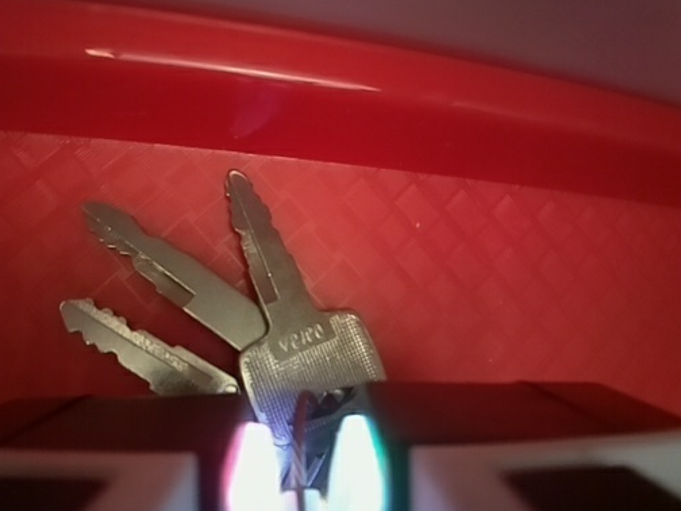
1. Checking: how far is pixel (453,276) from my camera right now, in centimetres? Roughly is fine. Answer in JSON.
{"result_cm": 11}
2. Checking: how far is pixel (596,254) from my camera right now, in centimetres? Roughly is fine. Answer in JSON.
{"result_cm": 12}
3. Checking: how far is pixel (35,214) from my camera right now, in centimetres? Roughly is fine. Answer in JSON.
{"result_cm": 8}
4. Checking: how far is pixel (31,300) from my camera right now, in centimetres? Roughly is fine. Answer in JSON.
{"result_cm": 8}
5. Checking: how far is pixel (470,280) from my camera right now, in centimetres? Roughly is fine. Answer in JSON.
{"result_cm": 11}
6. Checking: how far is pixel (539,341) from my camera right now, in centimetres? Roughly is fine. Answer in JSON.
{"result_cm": 11}
